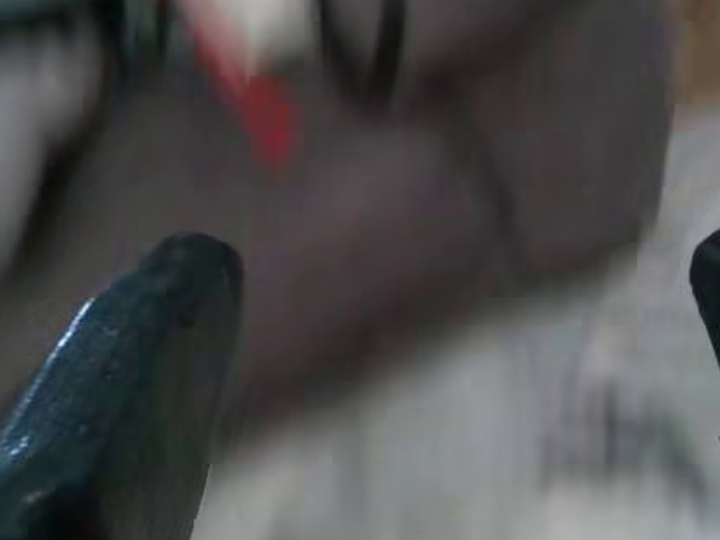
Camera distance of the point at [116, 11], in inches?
About 28.8 in.
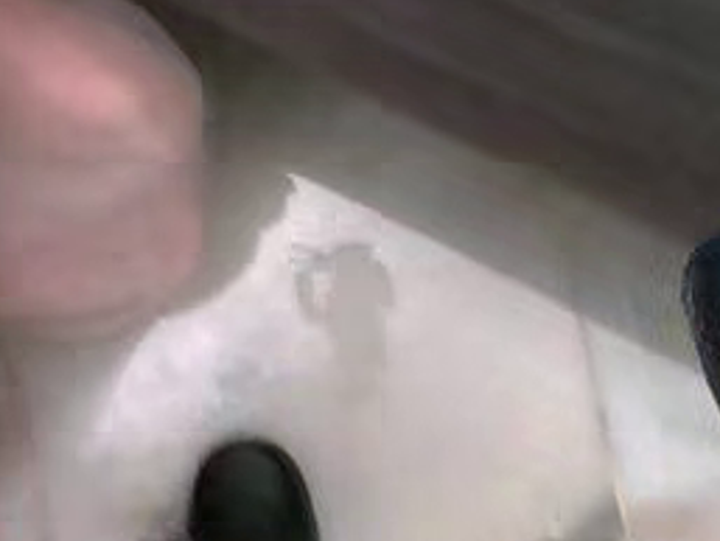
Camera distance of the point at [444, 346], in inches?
About 25.1 in.
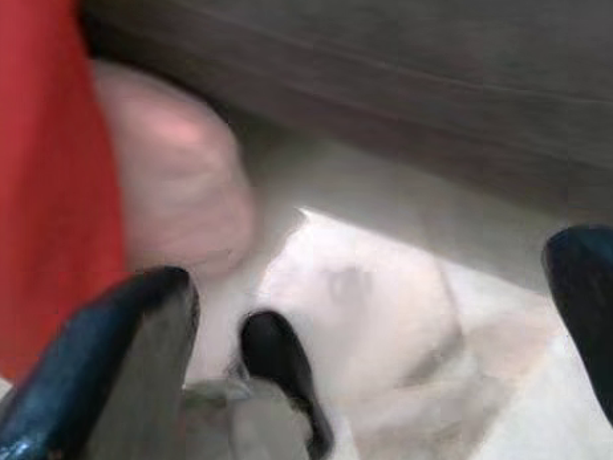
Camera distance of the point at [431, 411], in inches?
About 24.3 in.
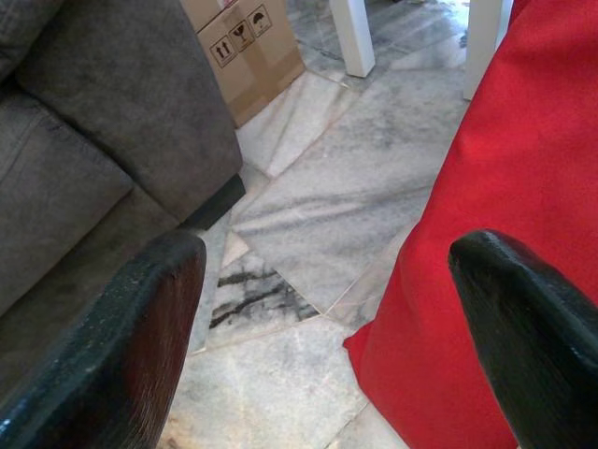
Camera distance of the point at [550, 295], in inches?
About 2.7 in.
